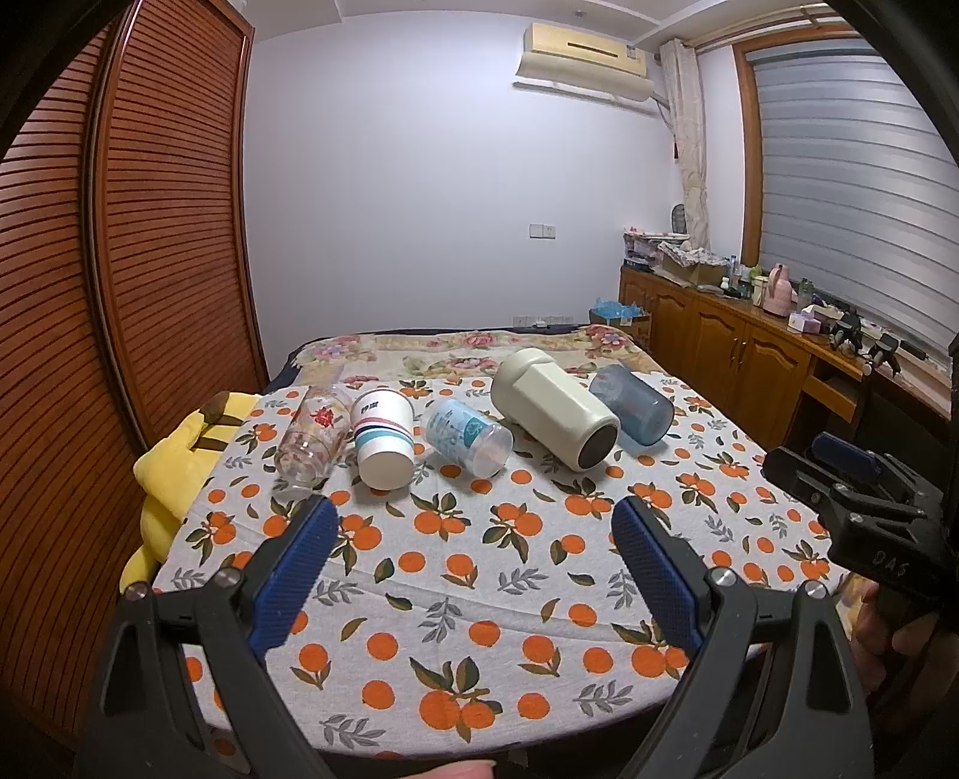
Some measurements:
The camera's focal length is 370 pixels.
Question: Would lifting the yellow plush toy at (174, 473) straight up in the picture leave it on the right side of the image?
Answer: no

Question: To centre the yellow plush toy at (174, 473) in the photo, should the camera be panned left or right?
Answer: left

